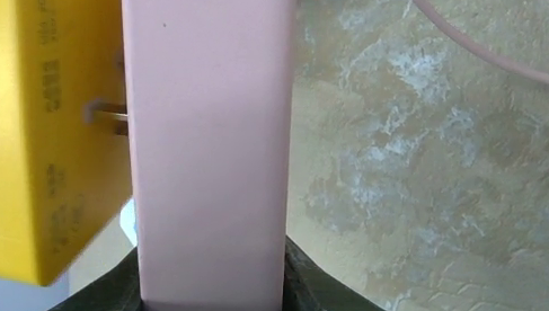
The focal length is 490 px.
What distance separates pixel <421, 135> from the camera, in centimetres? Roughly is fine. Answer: 20
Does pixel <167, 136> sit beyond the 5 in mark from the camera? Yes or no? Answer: No
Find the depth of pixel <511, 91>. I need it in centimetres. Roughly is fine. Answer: 17
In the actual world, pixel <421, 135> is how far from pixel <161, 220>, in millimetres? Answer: 138
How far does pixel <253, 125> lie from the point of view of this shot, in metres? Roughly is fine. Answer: 0.08
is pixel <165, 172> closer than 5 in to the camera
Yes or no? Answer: Yes
